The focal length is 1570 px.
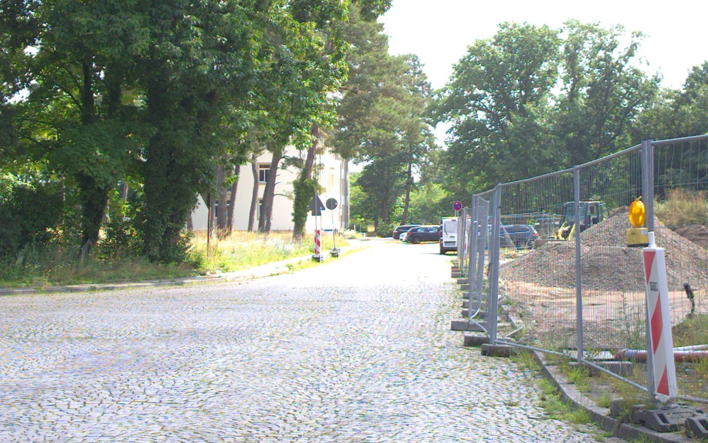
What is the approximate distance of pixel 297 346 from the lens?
65.9ft

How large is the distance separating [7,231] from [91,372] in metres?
27.7

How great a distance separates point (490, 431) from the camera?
1191cm

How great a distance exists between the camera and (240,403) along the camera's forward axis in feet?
45.1

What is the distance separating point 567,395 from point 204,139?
33358 mm

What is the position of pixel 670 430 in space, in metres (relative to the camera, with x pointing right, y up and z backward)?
(2.14, -1.41, -10.67)

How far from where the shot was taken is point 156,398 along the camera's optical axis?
13892 mm

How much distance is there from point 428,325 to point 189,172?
2288 cm

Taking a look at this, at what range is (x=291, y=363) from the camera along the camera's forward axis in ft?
57.9

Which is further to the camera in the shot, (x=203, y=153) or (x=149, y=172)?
(x=149, y=172)

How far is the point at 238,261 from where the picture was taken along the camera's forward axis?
51218 mm

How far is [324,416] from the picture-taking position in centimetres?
1286

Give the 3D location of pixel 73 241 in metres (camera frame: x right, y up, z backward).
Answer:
(-8.25, -0.58, -46.00)

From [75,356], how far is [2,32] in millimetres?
25865

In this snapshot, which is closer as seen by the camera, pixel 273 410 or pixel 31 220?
pixel 273 410

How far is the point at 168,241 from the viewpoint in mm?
47702

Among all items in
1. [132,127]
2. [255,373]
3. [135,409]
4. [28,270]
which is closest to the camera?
[135,409]

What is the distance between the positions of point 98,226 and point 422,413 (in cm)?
3354

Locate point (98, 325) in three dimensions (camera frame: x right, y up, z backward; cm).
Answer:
(-388, -157, -2377)

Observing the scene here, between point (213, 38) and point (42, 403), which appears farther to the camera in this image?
point (213, 38)

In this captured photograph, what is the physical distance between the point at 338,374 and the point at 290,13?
92.2 ft

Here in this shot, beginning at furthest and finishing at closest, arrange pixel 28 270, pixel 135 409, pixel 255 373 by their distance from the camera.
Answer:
pixel 28 270 > pixel 255 373 > pixel 135 409

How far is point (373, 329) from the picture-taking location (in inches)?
932
